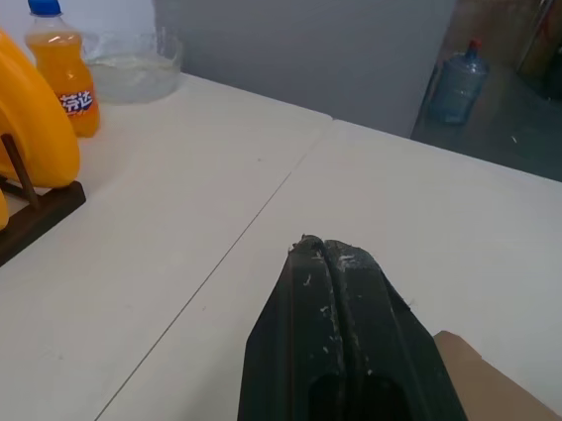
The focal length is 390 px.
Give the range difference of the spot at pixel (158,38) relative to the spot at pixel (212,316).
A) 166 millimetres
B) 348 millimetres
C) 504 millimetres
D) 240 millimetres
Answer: B) 348 millimetres
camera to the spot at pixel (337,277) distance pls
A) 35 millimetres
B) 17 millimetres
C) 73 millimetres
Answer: C) 73 millimetres
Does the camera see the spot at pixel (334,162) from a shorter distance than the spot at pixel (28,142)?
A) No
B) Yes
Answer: A) No
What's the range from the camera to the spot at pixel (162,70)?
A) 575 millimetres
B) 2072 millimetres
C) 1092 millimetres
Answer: A) 575 millimetres
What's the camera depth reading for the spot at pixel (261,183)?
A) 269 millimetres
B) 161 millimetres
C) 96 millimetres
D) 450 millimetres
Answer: D) 450 millimetres
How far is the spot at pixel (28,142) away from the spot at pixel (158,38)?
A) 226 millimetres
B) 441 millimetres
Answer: B) 441 millimetres
